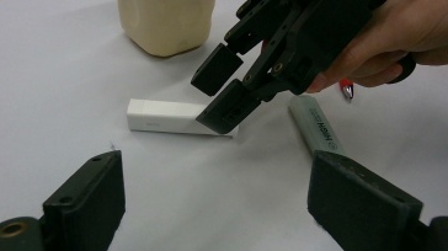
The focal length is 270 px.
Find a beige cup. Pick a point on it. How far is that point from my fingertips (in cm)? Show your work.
Where the fingertips would meet: at (218, 165), depth ≈ 11.4 cm
Beige cup: at (165, 25), depth ≈ 25.5 cm
Forward = object depth − fingertip depth = 25.5 − 11.4 = 14.1 cm
Right of the fingertips ≈ -3.8 cm
Down from the fingertips ≈ -12.5 cm
Straight-line distance = √(forward² + right² + down²) = √(14.1² + (-3.8)² + (-12.5)²) = 19.2 cm
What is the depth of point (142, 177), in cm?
19.6
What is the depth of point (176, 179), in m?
0.199
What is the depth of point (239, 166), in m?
0.212
